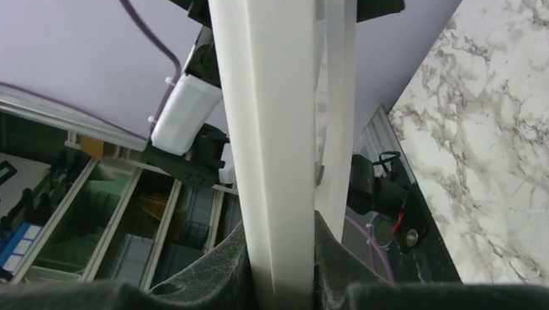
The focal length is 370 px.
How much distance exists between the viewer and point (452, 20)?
2.224 ft

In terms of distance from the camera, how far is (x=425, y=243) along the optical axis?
56.2 centimetres

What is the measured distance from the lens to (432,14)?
0.736 metres

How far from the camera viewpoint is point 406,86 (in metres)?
0.773

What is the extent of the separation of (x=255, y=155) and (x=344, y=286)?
32mm

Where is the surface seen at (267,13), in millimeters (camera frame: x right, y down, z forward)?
(-1, -24, 64)

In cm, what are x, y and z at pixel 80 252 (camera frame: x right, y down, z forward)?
(-164.6, 83.3, 318.3)

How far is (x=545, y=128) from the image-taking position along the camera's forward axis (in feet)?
1.364

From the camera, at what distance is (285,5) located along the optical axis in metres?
0.063

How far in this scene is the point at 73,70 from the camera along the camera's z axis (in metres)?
0.856

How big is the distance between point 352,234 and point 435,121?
0.306 m

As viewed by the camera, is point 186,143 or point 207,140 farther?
point 207,140

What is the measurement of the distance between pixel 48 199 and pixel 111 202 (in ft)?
1.615

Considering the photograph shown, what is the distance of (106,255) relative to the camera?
3201 mm

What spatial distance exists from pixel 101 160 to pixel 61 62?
304.0 centimetres

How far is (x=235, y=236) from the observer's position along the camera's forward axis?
4.18 inches

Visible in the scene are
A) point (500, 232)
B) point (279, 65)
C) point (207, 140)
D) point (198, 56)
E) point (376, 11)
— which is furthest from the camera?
point (207, 140)

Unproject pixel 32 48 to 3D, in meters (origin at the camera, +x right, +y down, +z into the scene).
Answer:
(-0.522, -0.230, 0.830)

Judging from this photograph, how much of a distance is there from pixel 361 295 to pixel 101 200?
12.517 feet

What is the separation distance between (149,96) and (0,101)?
336 mm

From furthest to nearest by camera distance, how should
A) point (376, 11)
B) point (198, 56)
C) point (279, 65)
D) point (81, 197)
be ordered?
point (81, 197) → point (198, 56) → point (376, 11) → point (279, 65)

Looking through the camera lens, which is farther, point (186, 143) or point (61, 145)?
point (61, 145)
